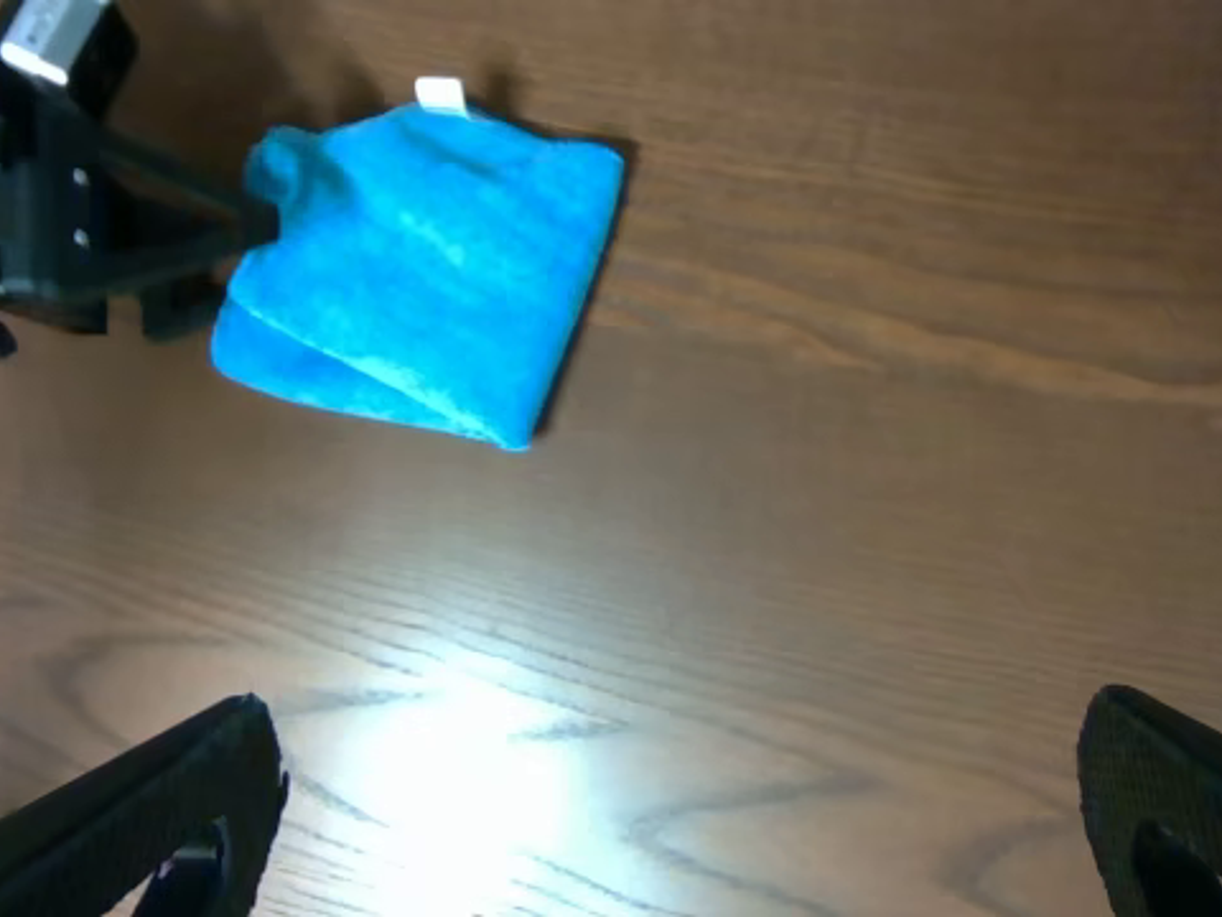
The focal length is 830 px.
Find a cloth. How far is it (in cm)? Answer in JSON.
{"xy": [400, 314], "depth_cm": 36.6}
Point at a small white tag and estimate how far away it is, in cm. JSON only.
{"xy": [441, 92], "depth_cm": 37.7}
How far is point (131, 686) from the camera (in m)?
0.410
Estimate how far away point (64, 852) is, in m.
0.064
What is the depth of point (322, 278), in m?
0.365
